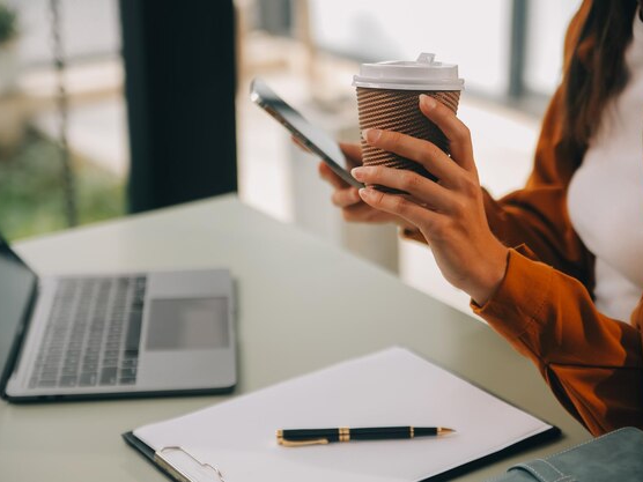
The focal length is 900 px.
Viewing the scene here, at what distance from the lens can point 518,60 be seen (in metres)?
4.40

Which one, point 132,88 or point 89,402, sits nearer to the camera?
point 89,402

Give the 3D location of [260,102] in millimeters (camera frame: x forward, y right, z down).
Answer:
(947, -64, -146)

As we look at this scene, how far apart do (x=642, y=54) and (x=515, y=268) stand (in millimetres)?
470

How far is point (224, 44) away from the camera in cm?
217

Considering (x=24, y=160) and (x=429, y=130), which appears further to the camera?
(x=24, y=160)

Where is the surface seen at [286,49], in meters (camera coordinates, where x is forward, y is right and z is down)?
(5.48, -0.21, -1.17)

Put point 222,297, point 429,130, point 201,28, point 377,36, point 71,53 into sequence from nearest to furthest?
point 429,130 → point 222,297 → point 201,28 → point 71,53 → point 377,36

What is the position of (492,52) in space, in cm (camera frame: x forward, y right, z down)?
(449, 85, -94)

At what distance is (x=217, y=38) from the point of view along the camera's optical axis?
2162 mm

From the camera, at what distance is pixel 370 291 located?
1255 millimetres

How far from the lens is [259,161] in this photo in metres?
4.05

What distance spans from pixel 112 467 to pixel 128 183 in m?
1.44

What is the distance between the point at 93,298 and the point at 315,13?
447 centimetres

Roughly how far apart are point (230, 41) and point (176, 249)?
2.97 feet

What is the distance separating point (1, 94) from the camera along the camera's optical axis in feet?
8.52

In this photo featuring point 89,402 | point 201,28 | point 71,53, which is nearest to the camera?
point 89,402

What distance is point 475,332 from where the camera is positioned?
3.74 feet

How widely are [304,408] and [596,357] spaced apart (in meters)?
0.30

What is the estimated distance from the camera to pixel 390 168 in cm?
77

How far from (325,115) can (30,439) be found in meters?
2.10

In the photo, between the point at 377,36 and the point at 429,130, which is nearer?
the point at 429,130

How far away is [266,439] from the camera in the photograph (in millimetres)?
885
